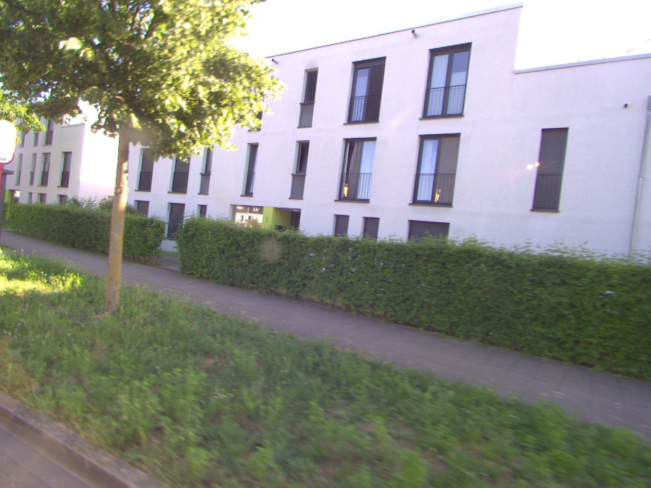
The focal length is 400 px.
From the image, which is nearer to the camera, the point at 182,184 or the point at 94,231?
the point at 94,231

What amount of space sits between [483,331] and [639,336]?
6.75 ft

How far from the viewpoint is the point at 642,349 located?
5.58 m

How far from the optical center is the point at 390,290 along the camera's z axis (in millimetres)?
7707

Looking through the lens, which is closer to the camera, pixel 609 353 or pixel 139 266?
pixel 609 353

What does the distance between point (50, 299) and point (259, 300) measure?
12.3 feet

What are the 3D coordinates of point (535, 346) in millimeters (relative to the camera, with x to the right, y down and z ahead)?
(3300, 1550, 6343)

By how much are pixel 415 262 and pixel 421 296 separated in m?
0.62

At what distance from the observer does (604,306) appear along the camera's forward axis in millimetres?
5932

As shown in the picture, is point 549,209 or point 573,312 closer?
point 573,312

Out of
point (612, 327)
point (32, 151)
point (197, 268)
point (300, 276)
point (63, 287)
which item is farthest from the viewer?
point (32, 151)

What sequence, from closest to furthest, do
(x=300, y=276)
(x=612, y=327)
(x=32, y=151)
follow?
(x=612, y=327), (x=300, y=276), (x=32, y=151)

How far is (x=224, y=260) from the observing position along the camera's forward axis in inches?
400

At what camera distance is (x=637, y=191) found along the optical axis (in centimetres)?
1070

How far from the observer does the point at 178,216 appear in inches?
815

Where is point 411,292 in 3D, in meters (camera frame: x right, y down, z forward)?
(1.57, 0.86, 7.40)

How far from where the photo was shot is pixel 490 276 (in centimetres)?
670

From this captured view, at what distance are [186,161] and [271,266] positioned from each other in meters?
4.34

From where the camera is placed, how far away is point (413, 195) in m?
14.1

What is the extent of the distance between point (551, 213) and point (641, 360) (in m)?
6.92

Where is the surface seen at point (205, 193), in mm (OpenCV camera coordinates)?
(-5852, -2376, 19563)

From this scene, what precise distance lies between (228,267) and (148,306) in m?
3.81

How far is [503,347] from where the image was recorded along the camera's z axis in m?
6.73
